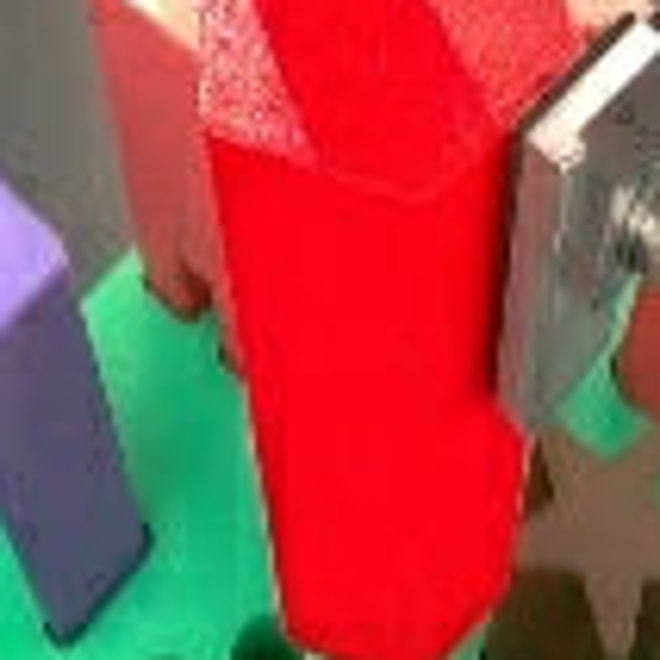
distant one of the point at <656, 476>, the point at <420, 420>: point at <656, 476>
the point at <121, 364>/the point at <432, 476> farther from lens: point at <121, 364>
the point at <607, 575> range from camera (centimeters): 23.6
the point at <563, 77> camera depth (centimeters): 11.1
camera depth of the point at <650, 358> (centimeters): 30.5
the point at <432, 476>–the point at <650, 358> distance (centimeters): 18.5
